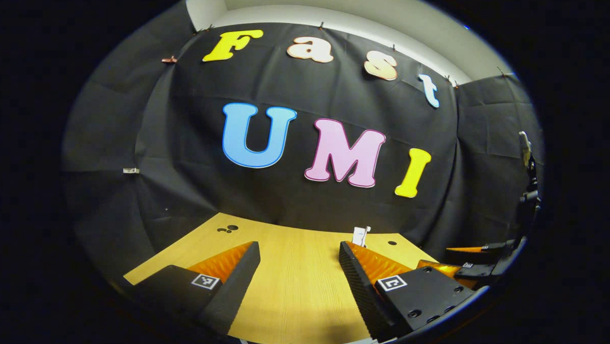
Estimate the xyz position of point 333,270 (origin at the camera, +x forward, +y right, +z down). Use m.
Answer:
(0.467, 0.104, 0.389)

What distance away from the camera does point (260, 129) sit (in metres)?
0.654

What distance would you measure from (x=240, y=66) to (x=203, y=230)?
858 mm

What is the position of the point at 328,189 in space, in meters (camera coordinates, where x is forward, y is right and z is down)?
(0.734, 0.110, 0.092)

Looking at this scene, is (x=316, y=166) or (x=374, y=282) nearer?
(x=374, y=282)

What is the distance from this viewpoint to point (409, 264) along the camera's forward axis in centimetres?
44.8

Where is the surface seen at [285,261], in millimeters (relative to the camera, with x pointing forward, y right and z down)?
(489, -66, 356)

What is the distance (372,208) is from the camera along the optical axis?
2.524 feet

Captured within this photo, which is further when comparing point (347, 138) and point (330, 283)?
point (347, 138)

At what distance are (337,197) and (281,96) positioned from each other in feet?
1.909

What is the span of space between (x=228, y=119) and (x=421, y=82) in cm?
106.2

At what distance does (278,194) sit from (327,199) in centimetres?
23.3

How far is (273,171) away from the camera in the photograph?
2.310ft

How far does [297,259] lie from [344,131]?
0.621 m

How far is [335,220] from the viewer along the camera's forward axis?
2.541 ft

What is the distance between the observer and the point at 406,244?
2.146 feet

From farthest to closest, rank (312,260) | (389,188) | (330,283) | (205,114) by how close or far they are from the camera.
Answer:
(389,188) > (205,114) > (312,260) > (330,283)

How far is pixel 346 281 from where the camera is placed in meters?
0.398

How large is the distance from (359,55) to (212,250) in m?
1.165

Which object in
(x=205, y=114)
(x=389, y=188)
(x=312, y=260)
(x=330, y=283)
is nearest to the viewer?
(x=330, y=283)

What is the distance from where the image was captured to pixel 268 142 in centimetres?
66.7

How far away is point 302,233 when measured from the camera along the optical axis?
2.431ft
